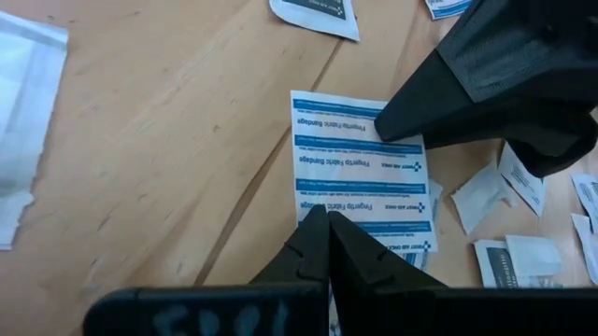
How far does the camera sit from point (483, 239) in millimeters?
159 mm
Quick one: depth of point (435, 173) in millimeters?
155 mm
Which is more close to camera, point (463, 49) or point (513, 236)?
Point (463, 49)
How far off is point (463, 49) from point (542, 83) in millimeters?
28 mm
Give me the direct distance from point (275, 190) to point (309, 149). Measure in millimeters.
23 mm
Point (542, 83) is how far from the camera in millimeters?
96 mm
